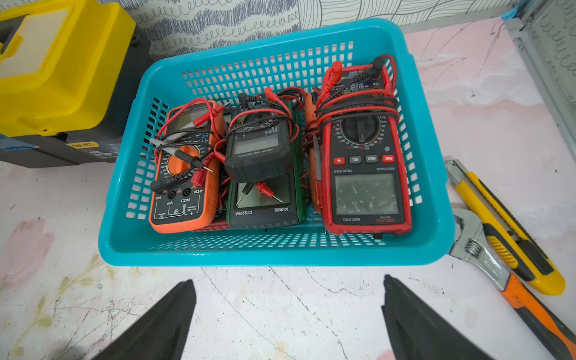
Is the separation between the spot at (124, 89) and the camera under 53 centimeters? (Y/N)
Y.
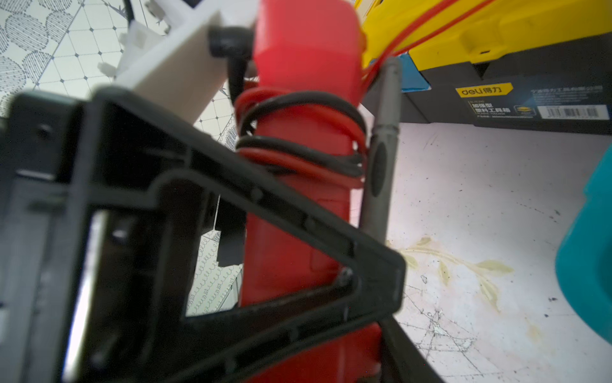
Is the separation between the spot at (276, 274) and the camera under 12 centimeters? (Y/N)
Y.
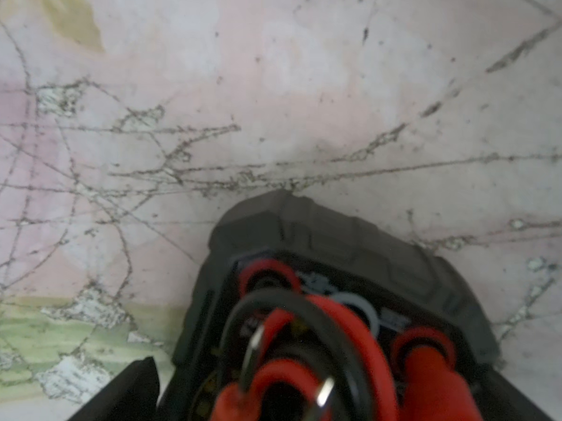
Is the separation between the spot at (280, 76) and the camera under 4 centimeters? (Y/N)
N.
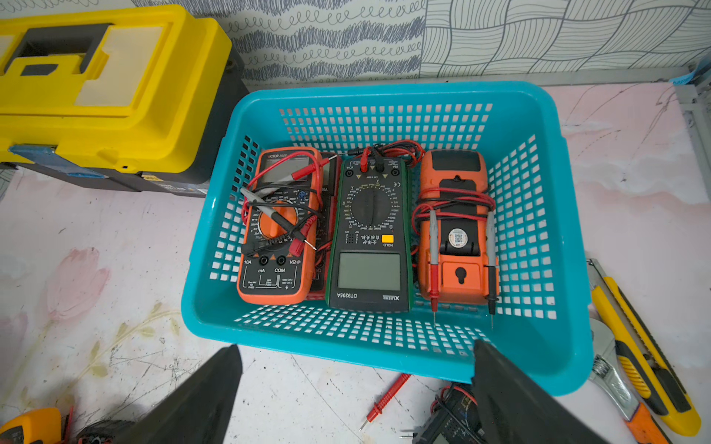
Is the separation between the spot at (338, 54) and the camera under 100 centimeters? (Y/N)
Y.
